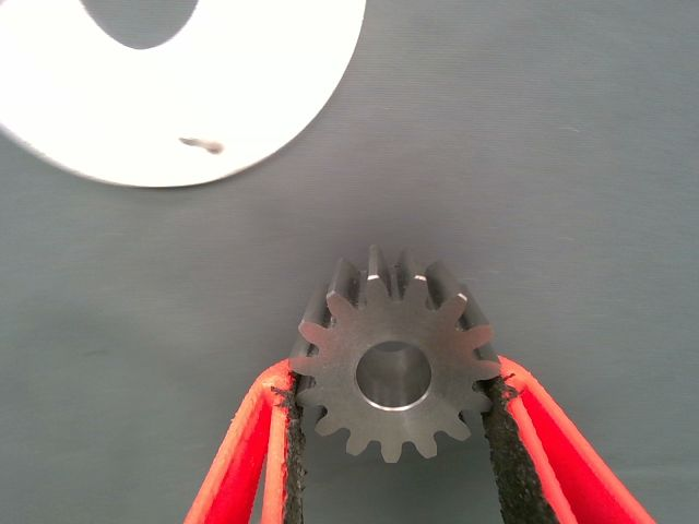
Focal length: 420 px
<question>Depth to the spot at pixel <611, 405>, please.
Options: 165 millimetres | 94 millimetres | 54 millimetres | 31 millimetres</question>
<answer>165 millimetres</answer>
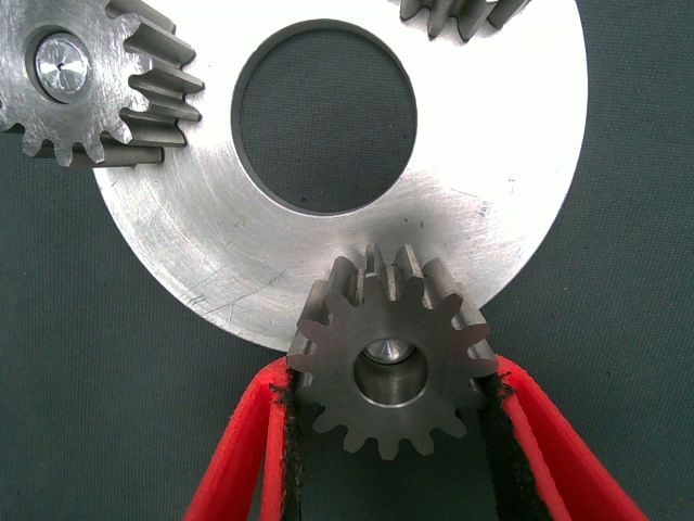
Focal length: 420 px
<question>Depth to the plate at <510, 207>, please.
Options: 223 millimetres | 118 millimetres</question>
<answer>118 millimetres</answer>
